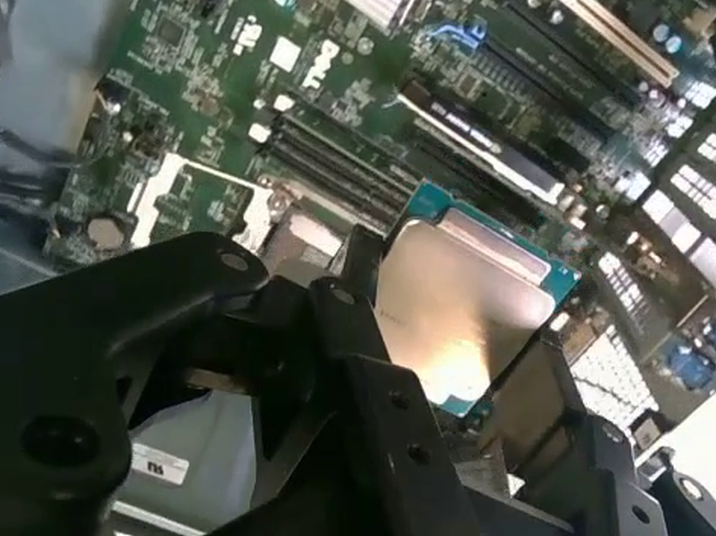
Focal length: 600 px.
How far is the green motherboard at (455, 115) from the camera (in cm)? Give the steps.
Physical span ≈ 32.9 cm
Endpoints: (93, 113), (691, 117)
Span in pixels = √((691 − 93)² + (117 − 113)²) = 598 px
Depth = focal length × physical span / span in pixels = 600 × 32.9 / 598 = 33.0 cm
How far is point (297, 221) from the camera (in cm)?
35.4
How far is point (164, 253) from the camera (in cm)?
9.6
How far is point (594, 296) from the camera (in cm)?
37.1
